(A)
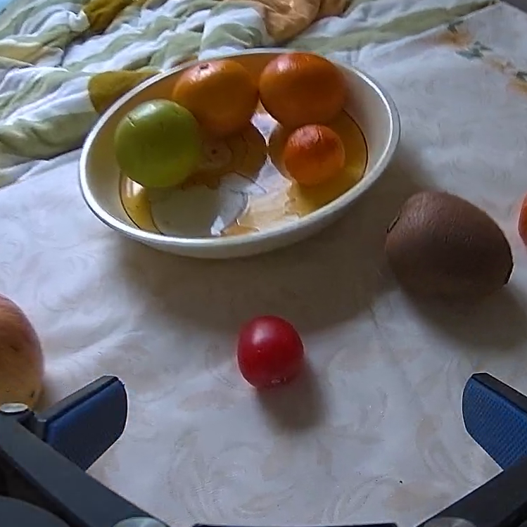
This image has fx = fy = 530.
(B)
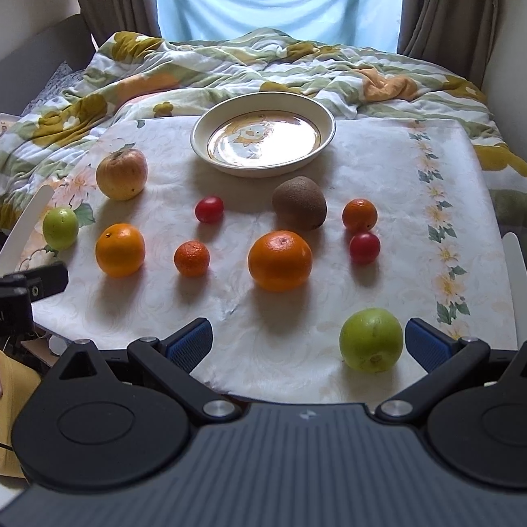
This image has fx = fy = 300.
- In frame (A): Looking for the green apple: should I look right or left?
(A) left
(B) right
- (A) left
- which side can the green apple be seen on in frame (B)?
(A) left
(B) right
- (B) right
